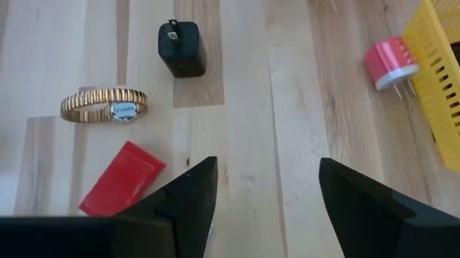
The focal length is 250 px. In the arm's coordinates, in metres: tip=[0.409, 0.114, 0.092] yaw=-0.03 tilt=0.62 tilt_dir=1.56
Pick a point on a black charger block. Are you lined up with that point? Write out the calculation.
Black charger block: at (180, 49)
Going straight down, the gripper lands at: (260, 180)
Error right in the image ~ -0.063 m
Error up in the image ~ 0.098 m
Image right, in the arm's axes = (cos(yaw), sin(yaw)) = (cos(-0.03), sin(-0.03)) = (1.000, -0.030)
Image up, in the arm's axes = (-sin(yaw), cos(yaw)) = (0.030, 1.000)
Move = error right * image right + error up * image up = -0.063 * (1.000, -0.030) + 0.098 * (0.030, 1.000) = (-0.060, 0.100) m
Goal = tip + move = (0.409, 0.114) + (-0.060, 0.100) = (0.349, 0.214) m
Length of the move = sqrt((-0.060)**2 + 0.100**2) = 0.117 m
Lined up (within 0.02 m)? 0.117 >= 0.02, so no
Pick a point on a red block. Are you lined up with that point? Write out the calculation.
Red block: at (123, 180)
Going straight down, the gripper lands at: (260, 180)
Error right in the image ~ -0.108 m
Error up in the image ~ -0.001 m
Image right, in the arm's axes = (cos(yaw), sin(yaw)) = (cos(-0.03), sin(-0.03)) = (1.000, -0.030)
Image up, in the arm's axes = (-sin(yaw), cos(yaw)) = (0.030, 1.000)
Move = error right * image right + error up * image up = -0.108 * (1.000, -0.030) + (-0.001) * (0.030, 1.000) = (-0.108, 0.002) m
Goal = tip + move = (0.409, 0.114) + (-0.108, 0.002) = (0.301, 0.116) m
Length of the move = sqrt((-0.108)**2 + 0.002**2) = 0.108 m
Lined up (within 0.02 m)? 0.108 >= 0.02, so no
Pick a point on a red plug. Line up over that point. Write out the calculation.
Red plug: at (391, 63)
Going straight down, the gripper lands at: (260, 180)
Error right in the image ~ 0.106 m
Error up in the image ~ 0.092 m
Image right, in the arm's axes = (cos(yaw), sin(yaw)) = (cos(-0.03), sin(-0.03)) = (1.000, -0.030)
Image up, in the arm's axes = (-sin(yaw), cos(yaw)) = (0.030, 1.000)
Move = error right * image right + error up * image up = 0.106 * (1.000, -0.030) + 0.092 * (0.030, 1.000) = (0.109, 0.089) m
Goal = tip + move = (0.409, 0.114) + (0.109, 0.089) = (0.518, 0.203) m
Length of the move = sqrt(0.109**2 + 0.089**2) = 0.141 m
Lined up already (within 0.02 m)? 0.141 >= 0.02, so no
